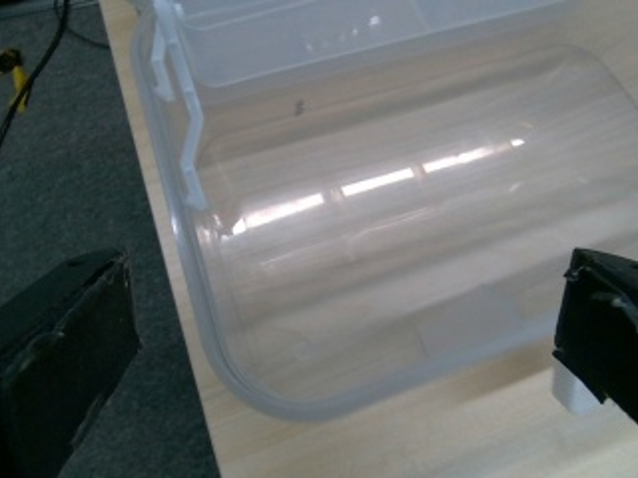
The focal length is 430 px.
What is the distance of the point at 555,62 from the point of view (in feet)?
1.056

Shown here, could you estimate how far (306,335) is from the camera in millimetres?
239

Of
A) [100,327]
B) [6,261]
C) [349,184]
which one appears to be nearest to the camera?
[100,327]

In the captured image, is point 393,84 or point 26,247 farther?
point 26,247

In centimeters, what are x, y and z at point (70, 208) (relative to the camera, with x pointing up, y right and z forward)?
(6.9, -55.2, 94.2)

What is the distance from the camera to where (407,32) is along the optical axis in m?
0.325

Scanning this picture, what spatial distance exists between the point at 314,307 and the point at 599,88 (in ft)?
0.858

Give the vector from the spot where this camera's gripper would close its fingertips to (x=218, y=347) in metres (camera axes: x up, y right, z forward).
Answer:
(-0.052, -0.062, 0.121)

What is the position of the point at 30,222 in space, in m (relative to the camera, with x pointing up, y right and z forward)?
(0.037, -0.631, 0.925)

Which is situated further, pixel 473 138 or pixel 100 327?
pixel 473 138

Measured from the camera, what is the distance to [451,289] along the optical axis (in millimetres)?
253

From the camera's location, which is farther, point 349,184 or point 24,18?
point 24,18

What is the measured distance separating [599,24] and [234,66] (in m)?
0.282

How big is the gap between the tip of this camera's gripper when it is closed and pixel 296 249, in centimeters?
14.6

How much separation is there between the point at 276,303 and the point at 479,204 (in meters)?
0.142

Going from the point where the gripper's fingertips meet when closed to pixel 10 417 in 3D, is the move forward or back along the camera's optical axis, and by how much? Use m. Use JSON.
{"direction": "back", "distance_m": 0.057}

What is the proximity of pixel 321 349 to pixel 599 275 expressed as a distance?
6.81 inches

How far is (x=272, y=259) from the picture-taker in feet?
0.836

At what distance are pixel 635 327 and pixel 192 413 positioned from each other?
84.1cm

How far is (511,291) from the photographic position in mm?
255

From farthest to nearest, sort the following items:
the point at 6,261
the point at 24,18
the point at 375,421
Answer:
the point at 24,18 → the point at 6,261 → the point at 375,421

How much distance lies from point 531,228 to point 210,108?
223 mm

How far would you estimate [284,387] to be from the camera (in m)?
0.229

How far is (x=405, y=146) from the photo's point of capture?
28.8cm

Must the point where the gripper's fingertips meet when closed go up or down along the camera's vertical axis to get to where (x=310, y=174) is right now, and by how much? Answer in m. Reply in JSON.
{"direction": "up", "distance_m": 0.049}

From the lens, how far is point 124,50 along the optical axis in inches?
12.13

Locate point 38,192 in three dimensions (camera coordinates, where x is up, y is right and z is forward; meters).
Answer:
(0.106, -0.632, 0.953)
